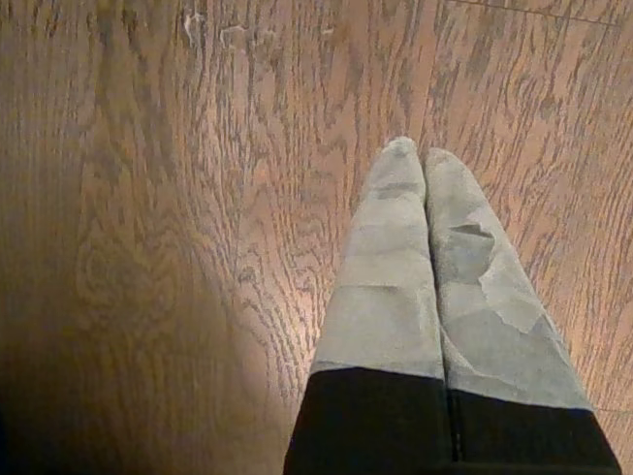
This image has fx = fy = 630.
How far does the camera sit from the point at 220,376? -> roughly 0.589 meters
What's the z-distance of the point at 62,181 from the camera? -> roughly 0.524 meters
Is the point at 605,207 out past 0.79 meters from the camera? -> nope
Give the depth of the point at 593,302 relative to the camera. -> roughly 0.542 meters
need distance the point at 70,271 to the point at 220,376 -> roughly 0.162 meters
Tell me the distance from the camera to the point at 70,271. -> roughly 0.555 meters
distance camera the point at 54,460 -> roughly 0.635 meters
